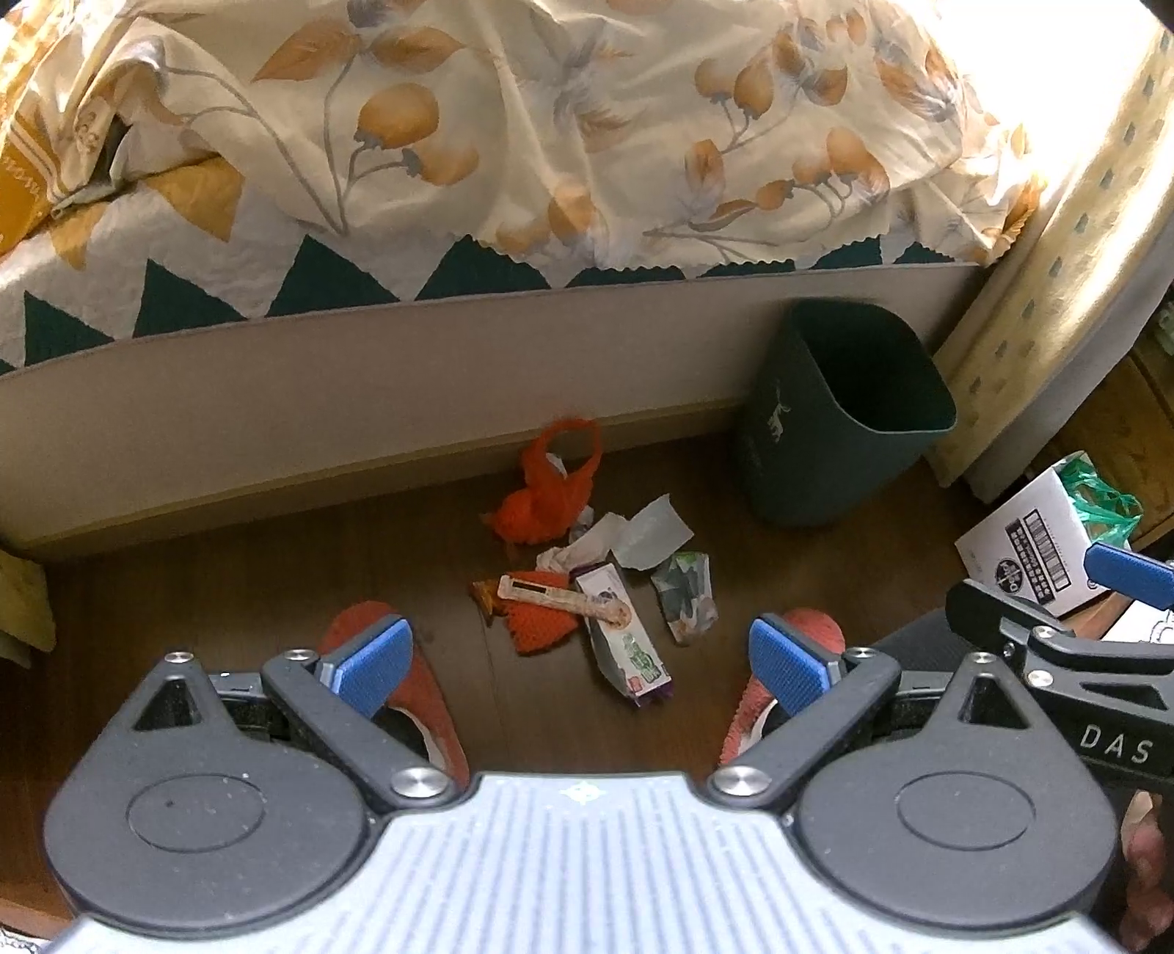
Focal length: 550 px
Tell me whether the thin tan stick wrapper at (558, 591) needs to go down or up in the image to reach the flowery bed cover at (514, 125). Format: JSON

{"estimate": "up"}

So if the flowery bed cover at (514, 125) were to go to where the small crumpled green wrapper at (687, 595) is, what's that move in the camera's left/right, up/down and forward/back? I need it in millimetres. Positive means right and down and forward. Format: JSON

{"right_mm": 182, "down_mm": 404, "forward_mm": 372}

In the photo, is the thin tan stick wrapper at (558, 591) right or left of the dark green bin at (844, 434)? Format: JSON

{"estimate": "left"}

With respect to the camera, is the flowery bed cover at (514, 125) moved farther or closer when it's brought to the thin tan stick wrapper at (558, 591)? Format: JSON

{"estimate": "farther"}

In which horizontal direction must the white box at (1028, 536) be translated to be centred in the frame? Format: JSON

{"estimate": "left"}

Is the small crumpled green wrapper at (687, 595) less than 40 mm in width? Format: JSON

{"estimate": false}

Which direction on screen, down or up, brings the dark green bin at (844, 434) to the flowery bed cover at (514, 125)? Format: JSON

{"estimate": "up"}

Would carrying the white box at (1028, 536) to the flowery bed cover at (514, 125) move it farther from the camera or closer to the camera? Format: JSON

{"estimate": "closer"}

